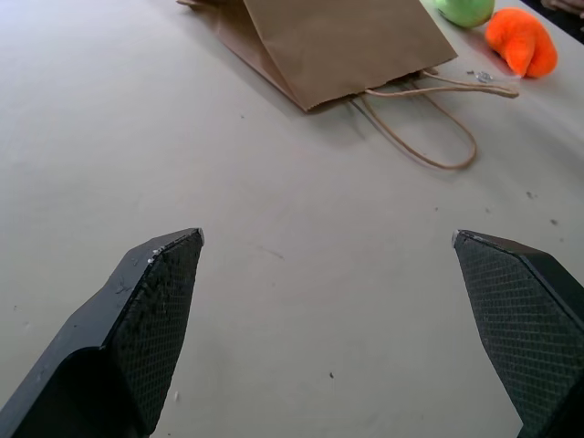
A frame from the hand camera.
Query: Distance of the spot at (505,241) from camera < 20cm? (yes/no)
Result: yes
